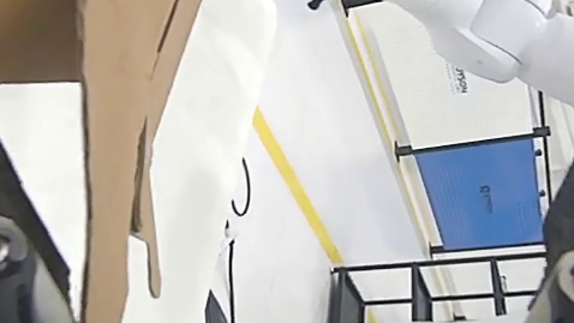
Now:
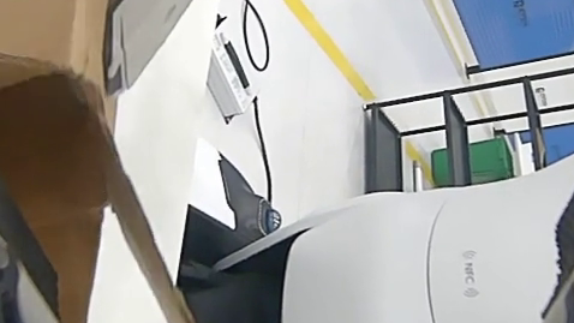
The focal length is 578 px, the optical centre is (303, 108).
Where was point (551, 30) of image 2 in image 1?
[513, 220]
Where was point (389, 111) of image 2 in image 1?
[356, 277]
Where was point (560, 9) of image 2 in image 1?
[522, 200]
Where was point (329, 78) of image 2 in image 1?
[302, 236]
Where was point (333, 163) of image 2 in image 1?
[296, 321]
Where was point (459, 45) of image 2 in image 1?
[425, 223]
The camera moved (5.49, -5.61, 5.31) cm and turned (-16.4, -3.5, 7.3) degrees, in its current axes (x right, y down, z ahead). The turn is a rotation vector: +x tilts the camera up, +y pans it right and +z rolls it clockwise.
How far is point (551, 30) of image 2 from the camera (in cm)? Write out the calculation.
Same point in image 1: (513, 220)
Lens distortion: small
Corrected for the turn = (513, 220) rotated by (16.4, 3.5, -7.3) degrees = (554, 24)
Shift in y = 24 - 30 = -6 px, too small to triangulate
Depth by eye ~ 421.1 cm
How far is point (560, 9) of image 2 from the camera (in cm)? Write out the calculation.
Same point in image 1: (522, 200)
Lens distortion: small
Corrected for the turn = (522, 200) rotated by (16.4, 3.5, -7.3) degrees = (564, 2)
Shift in y = 2 - 9 = -7 px, too small to triangulate
Depth by eye ~ 407.5 cm
